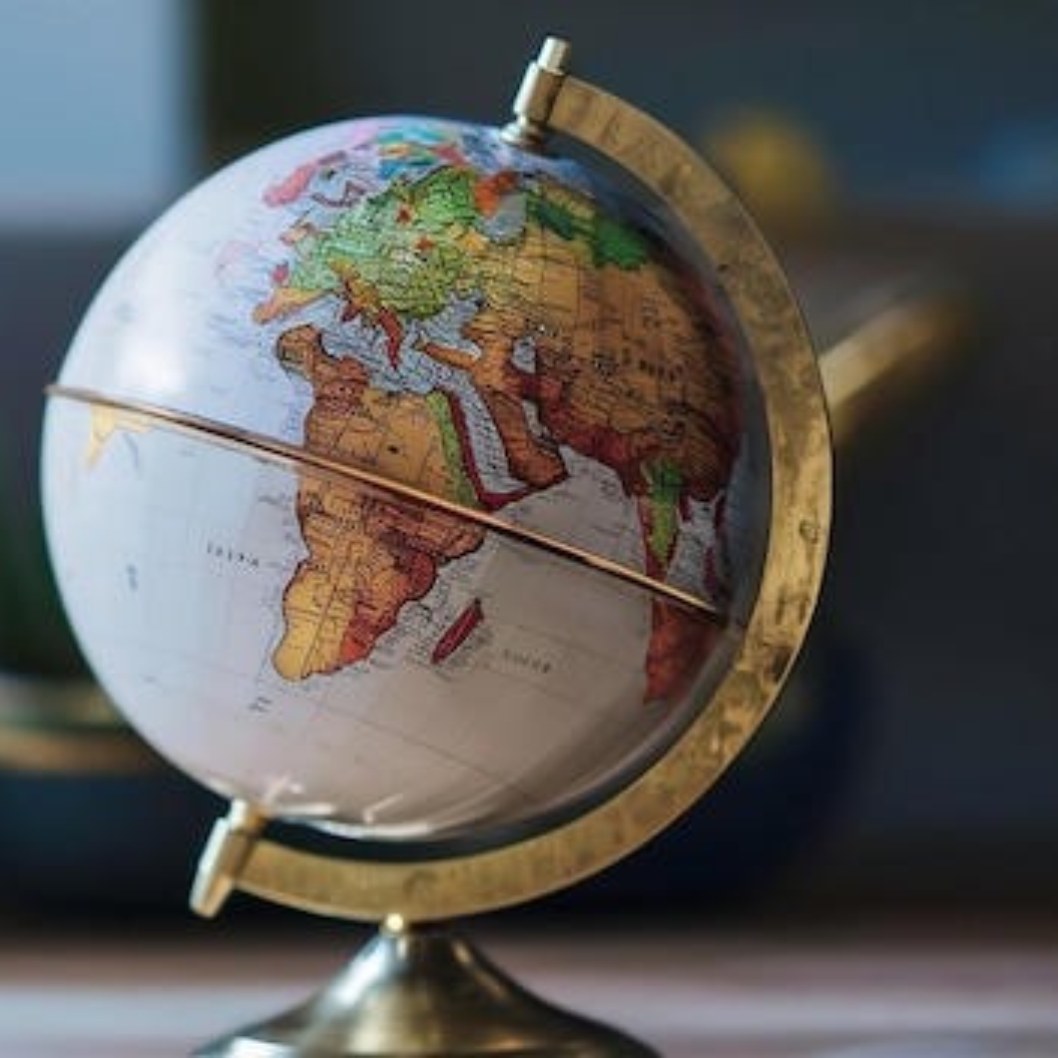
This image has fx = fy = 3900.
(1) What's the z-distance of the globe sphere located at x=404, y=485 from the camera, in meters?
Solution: Approx. 0.807 meters
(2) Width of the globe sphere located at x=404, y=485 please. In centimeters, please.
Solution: Approx. 15.3 centimeters
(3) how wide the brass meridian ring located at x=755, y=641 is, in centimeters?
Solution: Approx. 12.8 centimeters
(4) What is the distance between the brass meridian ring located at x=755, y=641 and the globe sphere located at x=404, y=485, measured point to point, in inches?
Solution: Approx. 3.7 inches
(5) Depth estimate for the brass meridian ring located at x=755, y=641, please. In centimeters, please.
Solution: Approx. 84.4 centimeters
